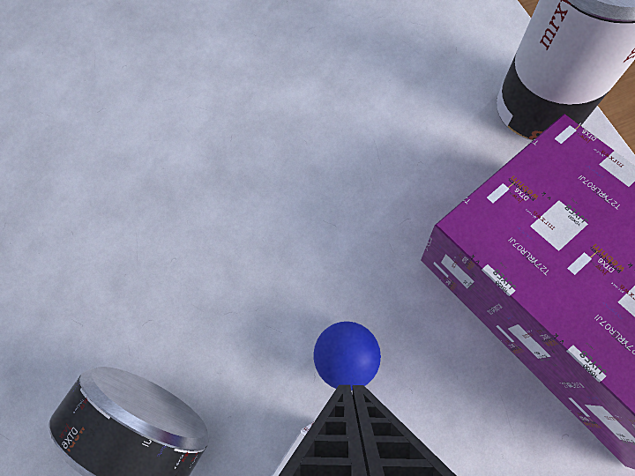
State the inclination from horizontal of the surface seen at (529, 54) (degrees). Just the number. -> 90
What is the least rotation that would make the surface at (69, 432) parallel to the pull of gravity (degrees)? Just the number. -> 75
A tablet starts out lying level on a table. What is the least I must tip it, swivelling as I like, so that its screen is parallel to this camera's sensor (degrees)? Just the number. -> 20
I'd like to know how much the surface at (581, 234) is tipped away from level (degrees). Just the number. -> 0
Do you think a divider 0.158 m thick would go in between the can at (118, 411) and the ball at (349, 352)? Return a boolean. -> false
